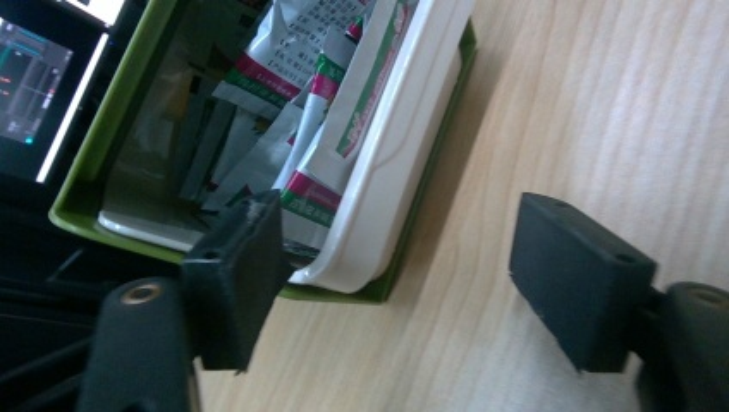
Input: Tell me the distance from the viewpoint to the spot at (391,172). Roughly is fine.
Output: Roughly 12 cm from the viewpoint.
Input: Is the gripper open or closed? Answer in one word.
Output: Open
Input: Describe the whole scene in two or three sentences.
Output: A green and white container filled with small printed packets sits on a light wooden surface. Two dark gripper fingers reach in from the bottom of the view, one in front of the container and the other over the bare surface. Part of a lit screen shows in the top left corner.
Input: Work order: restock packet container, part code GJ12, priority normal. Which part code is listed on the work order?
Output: The part code listed is GJ12.
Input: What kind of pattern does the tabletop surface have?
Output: The tabletop has a light wood-grain pattern.
